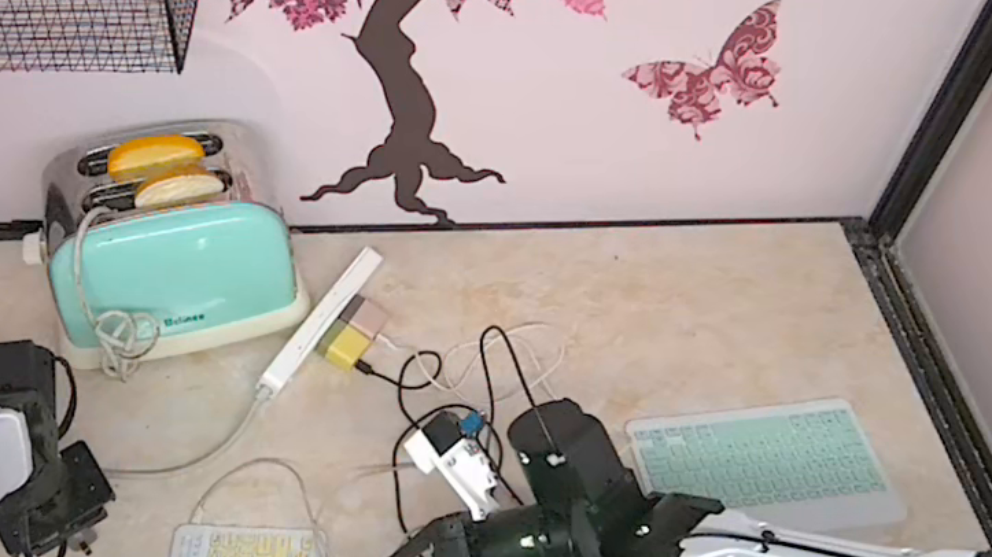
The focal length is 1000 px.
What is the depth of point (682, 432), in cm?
104.3
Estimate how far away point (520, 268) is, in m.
1.205
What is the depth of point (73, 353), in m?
1.085
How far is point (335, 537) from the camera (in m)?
0.968
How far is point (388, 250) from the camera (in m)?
1.205
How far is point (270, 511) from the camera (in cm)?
99.8
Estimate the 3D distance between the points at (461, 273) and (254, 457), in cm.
34.4
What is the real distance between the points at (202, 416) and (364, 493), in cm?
19.7
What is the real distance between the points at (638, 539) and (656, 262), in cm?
60.8
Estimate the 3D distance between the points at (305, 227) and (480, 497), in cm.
56.6
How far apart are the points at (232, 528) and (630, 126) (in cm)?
65.1
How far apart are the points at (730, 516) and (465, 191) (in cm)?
66.9
